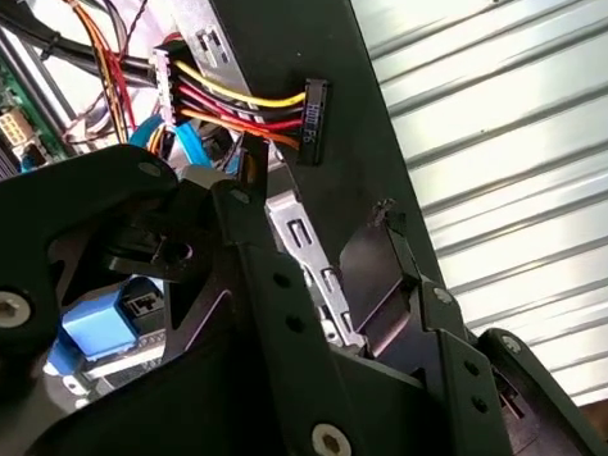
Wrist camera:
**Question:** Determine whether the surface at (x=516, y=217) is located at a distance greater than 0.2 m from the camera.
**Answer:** yes

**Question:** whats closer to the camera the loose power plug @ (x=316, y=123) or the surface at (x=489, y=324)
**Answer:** the loose power plug @ (x=316, y=123)

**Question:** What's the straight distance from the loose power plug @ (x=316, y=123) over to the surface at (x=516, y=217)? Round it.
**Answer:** 0.29 m

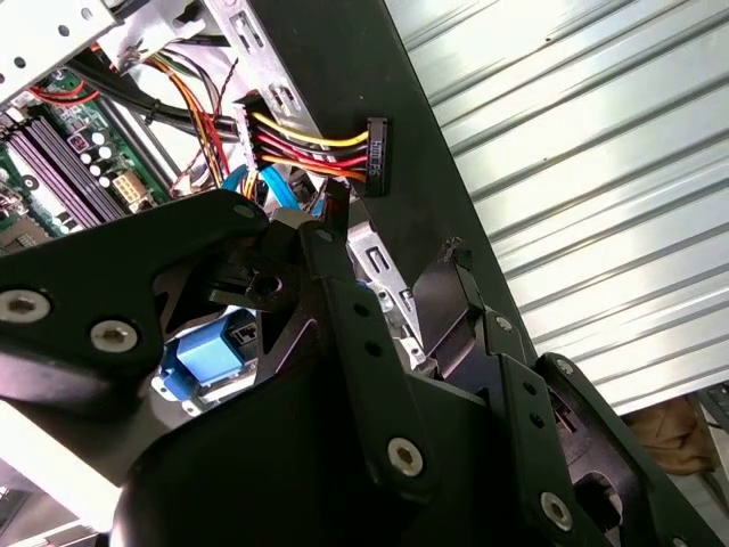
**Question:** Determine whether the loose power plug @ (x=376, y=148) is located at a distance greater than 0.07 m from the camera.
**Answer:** yes

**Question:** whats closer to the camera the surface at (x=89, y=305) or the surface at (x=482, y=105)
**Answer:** the surface at (x=89, y=305)

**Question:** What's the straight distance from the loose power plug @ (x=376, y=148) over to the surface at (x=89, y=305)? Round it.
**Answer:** 0.10 m

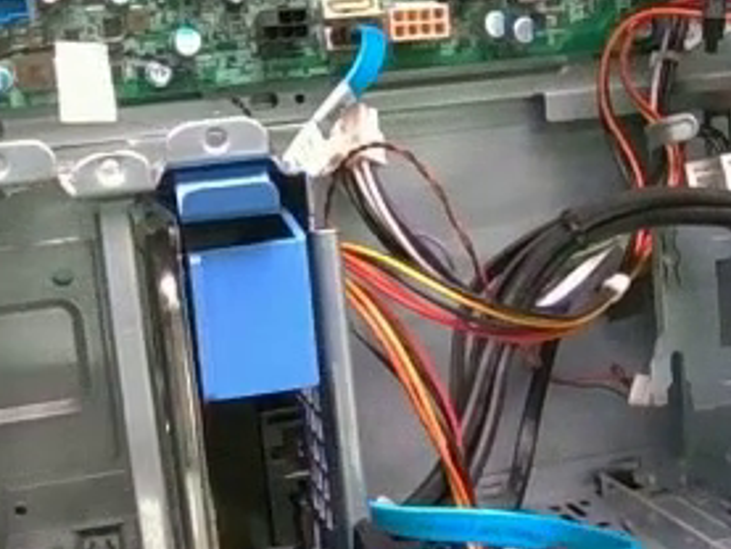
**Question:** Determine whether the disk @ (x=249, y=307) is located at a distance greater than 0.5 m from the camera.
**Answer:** no

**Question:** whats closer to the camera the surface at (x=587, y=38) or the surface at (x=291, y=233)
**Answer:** the surface at (x=291, y=233)

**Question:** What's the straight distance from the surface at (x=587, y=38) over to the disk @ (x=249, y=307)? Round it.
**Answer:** 0.21 m

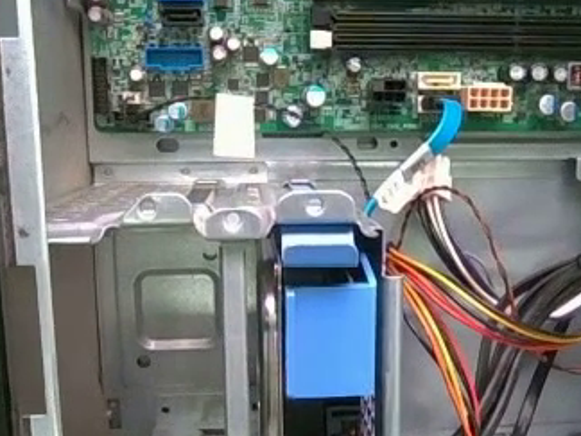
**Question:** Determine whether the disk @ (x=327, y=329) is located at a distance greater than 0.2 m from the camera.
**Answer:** no

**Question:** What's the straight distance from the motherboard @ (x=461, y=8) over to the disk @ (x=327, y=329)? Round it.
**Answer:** 0.18 m

